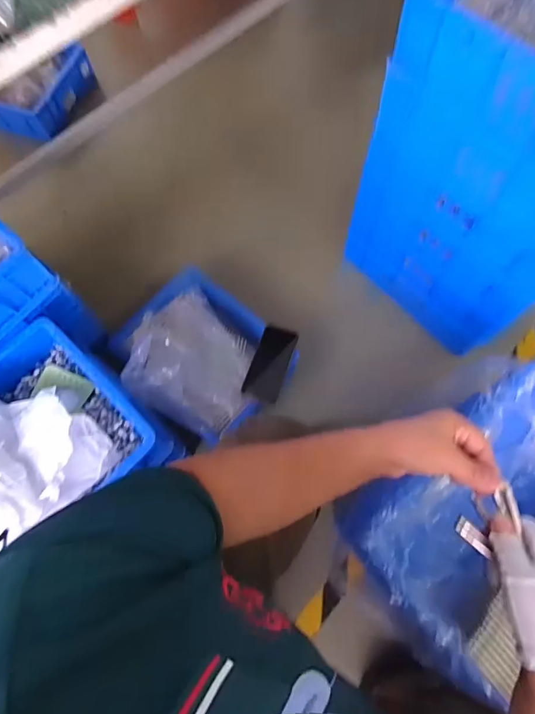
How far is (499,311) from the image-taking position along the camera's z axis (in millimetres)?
803

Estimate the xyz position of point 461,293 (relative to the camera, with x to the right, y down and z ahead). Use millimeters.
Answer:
(395, -131, 842)

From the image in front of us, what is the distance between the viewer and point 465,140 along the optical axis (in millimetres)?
592

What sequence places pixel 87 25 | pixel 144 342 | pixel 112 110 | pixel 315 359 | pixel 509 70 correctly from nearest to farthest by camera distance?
pixel 87 25, pixel 509 70, pixel 144 342, pixel 315 359, pixel 112 110

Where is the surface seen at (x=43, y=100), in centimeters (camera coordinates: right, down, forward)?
(-63.3, -72.6, 114.0)

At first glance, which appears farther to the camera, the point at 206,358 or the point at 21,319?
the point at 206,358

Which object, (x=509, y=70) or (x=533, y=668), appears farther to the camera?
(x=509, y=70)

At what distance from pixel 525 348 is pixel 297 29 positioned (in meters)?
1.43

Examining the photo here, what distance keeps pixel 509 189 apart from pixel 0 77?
24.73 inches

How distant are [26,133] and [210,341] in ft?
3.17

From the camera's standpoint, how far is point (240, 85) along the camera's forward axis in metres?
1.41

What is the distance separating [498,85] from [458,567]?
0.69 meters

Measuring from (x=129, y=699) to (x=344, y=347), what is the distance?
35.93 inches

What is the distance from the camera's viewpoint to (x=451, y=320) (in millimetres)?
900

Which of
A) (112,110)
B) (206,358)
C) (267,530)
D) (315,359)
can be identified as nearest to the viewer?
(267,530)

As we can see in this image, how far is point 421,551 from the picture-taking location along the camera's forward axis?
67.8cm

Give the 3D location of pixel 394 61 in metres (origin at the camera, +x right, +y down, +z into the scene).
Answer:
(0.182, -0.425, 0.576)

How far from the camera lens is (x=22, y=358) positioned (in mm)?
753

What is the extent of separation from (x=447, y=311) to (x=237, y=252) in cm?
52.9

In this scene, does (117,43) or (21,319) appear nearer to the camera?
(21,319)

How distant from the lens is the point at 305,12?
1490mm

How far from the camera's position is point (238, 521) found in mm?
426

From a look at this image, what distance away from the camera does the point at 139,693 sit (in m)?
0.18
